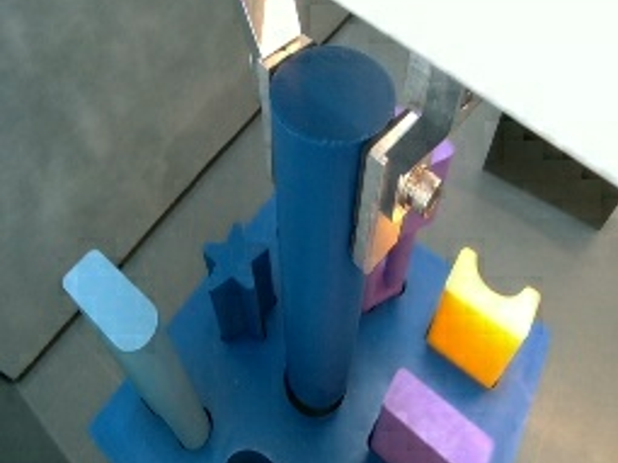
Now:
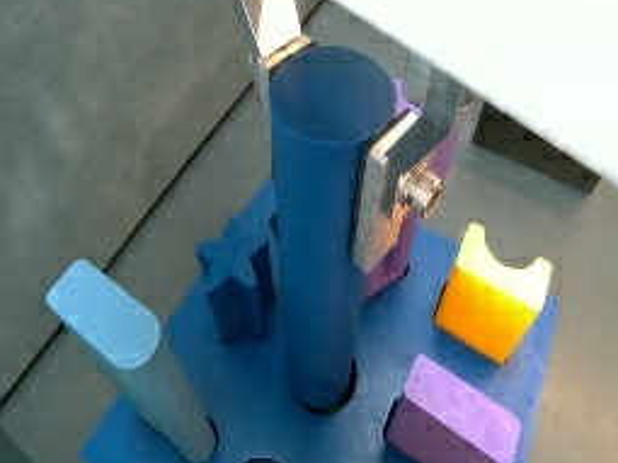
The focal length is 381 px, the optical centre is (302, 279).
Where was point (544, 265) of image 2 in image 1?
[531, 294]
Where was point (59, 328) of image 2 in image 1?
[77, 312]
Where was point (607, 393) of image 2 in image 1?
[600, 430]
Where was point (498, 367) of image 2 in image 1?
[485, 390]
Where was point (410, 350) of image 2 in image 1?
[401, 365]
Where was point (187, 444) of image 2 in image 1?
[182, 429]
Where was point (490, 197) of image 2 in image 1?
[497, 225]
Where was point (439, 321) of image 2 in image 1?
[431, 340]
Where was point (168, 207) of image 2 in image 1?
[185, 208]
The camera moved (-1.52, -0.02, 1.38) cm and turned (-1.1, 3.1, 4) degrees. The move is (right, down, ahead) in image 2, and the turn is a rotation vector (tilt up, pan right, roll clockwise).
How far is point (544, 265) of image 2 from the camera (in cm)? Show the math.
In image 1: (531, 294)
Lens distortion: small
With the camera's turn undone = (531, 294) rotated by (1.1, -3.1, -4) degrees = (504, 272)
Parallax in x = 504 − 544 = -40 px
Pixels from centre = 504 − 302 = 202 px
Depth = (focal length × move right − pixels from centre × move ahead) ÷ parallax = (381 × (-1.52) − 202 × 1.38) ÷ (-40) = (-579.12 − 278.76) ÷ (-40) = -857.88 ÷ (-40) = 21.4 cm
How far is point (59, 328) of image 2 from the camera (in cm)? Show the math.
In image 1: (77, 312)
Lens distortion: small, but non-square pixels can throw off triangulation
Depth by eye ≈ 32.4 cm
